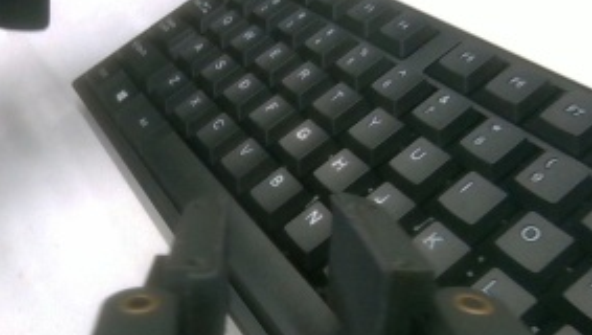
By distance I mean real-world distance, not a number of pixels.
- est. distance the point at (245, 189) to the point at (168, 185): 3.0 centimetres
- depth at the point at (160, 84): 19.4 centimetres
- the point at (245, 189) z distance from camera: 15.5 centimetres
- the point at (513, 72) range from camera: 15.6 centimetres
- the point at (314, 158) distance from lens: 15.5 centimetres
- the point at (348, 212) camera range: 9.3 centimetres
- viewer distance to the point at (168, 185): 16.1 centimetres
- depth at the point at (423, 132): 15.4 centimetres
